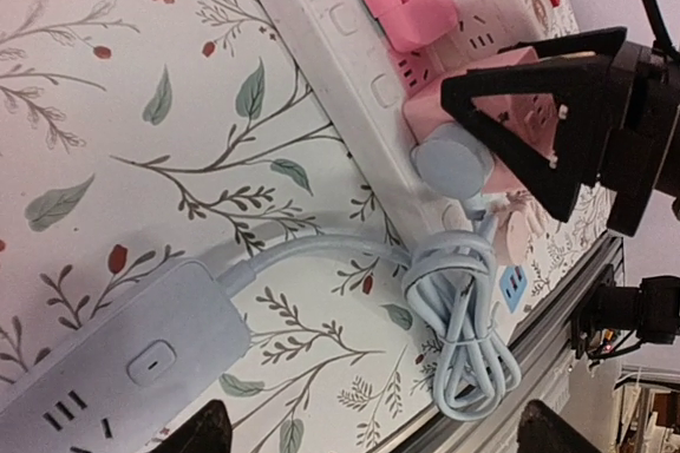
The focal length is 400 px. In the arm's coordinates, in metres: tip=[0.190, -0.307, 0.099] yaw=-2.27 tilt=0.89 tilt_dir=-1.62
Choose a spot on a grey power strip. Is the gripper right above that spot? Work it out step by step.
Grey power strip: at (92, 402)
Going straight down, the gripper lands at: (247, 363)
Error right in the image: about -0.061 m
Error up in the image: about -0.008 m
Image right, in the arm's axes = (cos(yaw), sin(yaw)) = (cos(-2.27), sin(-2.27)) = (-0.644, -0.765)
Image up, in the arm's axes = (-sin(yaw), cos(yaw)) = (0.765, -0.644)
Move = error right * image right + error up * image up = -0.061 * (-0.644, -0.765) + (-0.008) * (0.765, -0.644) = (0.033, 0.052) m
New position = tip + move = (0.190, -0.307) + (0.033, 0.052) = (0.223, -0.255) m
Distance to move = sqrt(0.033^2 + 0.052^2) = 0.062 m
Lined up (within 0.02 m)? 0.062 >= 0.02, so no
